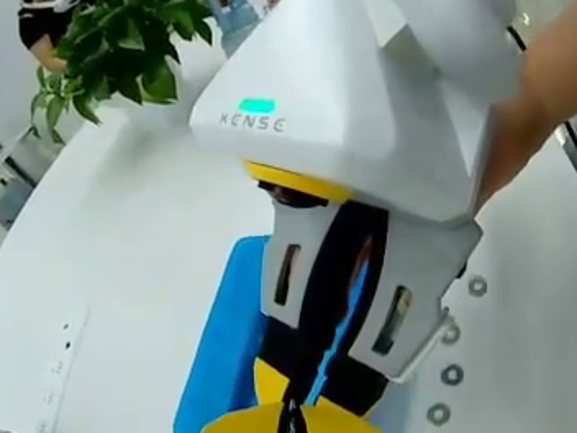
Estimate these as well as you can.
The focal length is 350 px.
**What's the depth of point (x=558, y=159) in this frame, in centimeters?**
27.4 cm

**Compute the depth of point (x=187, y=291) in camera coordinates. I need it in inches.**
13.8 in

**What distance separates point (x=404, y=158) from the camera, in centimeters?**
7.0 cm

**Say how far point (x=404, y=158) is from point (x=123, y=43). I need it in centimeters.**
51.3 cm

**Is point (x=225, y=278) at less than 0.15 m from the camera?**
No

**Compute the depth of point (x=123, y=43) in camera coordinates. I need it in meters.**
0.428 m

